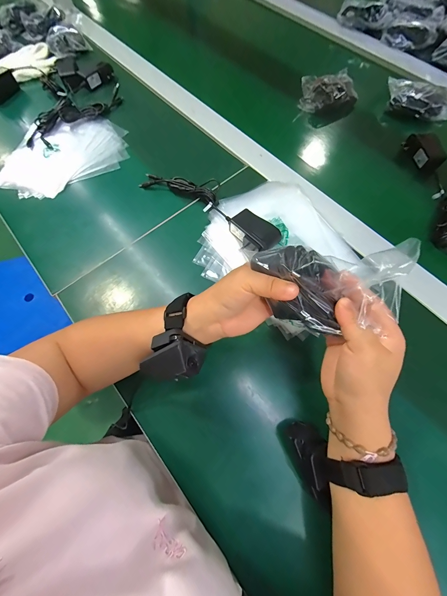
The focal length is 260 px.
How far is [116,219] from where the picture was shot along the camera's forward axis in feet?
1.495

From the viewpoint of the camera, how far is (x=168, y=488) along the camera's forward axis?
0.274 m

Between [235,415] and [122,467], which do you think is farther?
[235,415]

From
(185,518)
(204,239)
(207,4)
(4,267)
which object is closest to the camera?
(185,518)

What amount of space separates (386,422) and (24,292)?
847 mm

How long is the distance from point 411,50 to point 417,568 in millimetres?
935

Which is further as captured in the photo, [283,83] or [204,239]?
[283,83]

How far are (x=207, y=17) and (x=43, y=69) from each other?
736mm

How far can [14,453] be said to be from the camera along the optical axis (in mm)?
181

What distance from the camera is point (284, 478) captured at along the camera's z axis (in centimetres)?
30.0

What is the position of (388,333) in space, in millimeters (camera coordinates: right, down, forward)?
(140, 30, 219)

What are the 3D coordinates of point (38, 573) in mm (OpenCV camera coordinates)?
(-102, 151, 142)

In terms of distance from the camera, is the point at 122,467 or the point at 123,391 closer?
the point at 122,467

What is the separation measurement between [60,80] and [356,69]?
76.2 cm

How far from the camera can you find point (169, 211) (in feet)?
1.478

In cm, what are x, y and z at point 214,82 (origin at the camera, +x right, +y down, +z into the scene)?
(-4.4, -102.2, 122.7)

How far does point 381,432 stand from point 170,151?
0.594 m

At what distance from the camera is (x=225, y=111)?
4.442ft

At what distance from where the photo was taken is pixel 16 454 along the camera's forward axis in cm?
18.2

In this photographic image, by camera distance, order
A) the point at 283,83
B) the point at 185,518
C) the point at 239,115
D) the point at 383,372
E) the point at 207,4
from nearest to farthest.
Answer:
the point at 383,372, the point at 185,518, the point at 207,4, the point at 283,83, the point at 239,115

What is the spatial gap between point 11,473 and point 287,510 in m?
0.267

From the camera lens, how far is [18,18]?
66.1 cm

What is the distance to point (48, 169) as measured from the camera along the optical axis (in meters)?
0.491
